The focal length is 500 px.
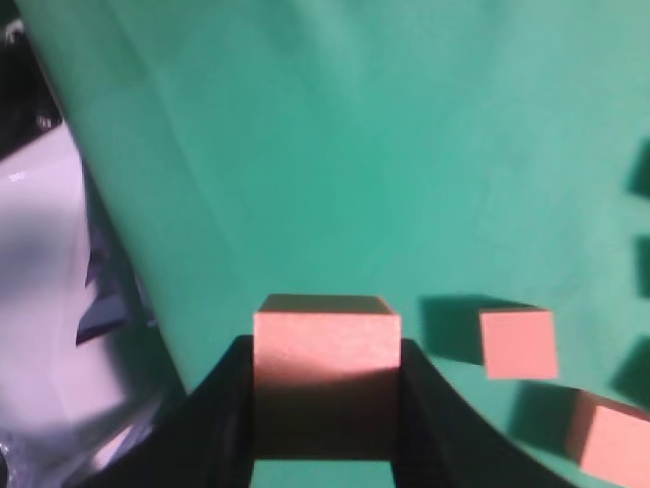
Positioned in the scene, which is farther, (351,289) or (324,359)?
(351,289)

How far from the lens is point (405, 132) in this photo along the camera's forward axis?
273 millimetres

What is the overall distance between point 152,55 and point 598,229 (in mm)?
272

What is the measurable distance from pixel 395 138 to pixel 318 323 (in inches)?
7.56

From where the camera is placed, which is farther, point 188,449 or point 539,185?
point 539,185

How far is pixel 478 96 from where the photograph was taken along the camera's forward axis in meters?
0.27

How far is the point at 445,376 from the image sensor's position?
0.867 feet

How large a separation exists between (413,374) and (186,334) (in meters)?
0.23

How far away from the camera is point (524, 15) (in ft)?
0.86

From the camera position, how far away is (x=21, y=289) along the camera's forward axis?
357mm

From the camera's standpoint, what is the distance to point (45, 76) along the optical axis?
327 millimetres

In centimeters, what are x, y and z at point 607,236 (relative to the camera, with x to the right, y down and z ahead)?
(13.8, -0.4, 24.8)

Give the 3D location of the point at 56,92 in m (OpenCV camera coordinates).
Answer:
(-0.173, -0.098, 0.325)

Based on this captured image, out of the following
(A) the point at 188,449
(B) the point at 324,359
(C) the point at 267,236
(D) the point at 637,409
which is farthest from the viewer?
(C) the point at 267,236

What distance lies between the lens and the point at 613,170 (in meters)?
0.25

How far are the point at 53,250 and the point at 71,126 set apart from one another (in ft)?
0.28

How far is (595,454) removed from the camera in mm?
223

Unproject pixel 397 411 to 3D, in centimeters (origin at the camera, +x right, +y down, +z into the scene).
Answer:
(1.5, 3.5, 10.7)

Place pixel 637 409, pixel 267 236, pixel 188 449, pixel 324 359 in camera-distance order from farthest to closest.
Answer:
pixel 267 236, pixel 637 409, pixel 324 359, pixel 188 449

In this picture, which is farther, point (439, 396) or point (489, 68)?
point (489, 68)

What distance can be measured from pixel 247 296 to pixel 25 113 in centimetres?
19.5

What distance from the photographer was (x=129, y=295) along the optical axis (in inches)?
14.16

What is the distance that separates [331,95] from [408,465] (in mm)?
224
